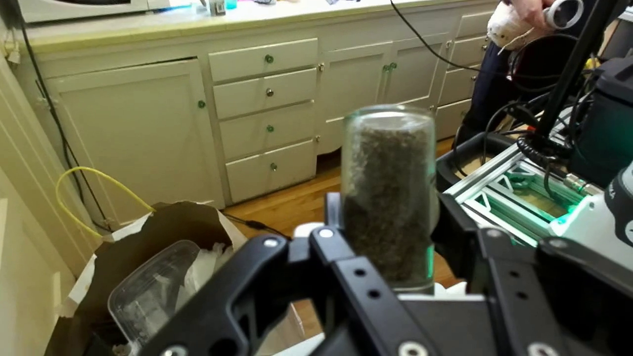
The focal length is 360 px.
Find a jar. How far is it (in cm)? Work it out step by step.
Pixel: (390, 158)
Edges: (341, 201), (436, 196)
Apparent size = sqrt((436 - 341)**2 + (201 - 196)**2) = 95 px
Actual size ~ 4.1 cm
Distance from the camera = focal length * actual size / apparent size = 360 * 4.1 / 95 = 15.5 cm
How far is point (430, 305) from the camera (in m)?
0.09
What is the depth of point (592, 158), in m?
0.60
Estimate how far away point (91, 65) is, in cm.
118.5
